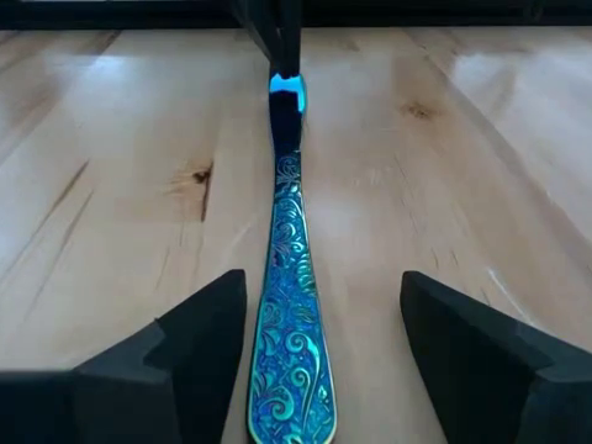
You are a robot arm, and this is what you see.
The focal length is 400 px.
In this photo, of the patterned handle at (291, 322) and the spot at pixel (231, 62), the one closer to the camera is the patterned handle at (291, 322).
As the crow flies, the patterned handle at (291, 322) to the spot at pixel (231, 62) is 23.1 centimetres.
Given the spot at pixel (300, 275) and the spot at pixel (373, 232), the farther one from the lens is the spot at pixel (373, 232).
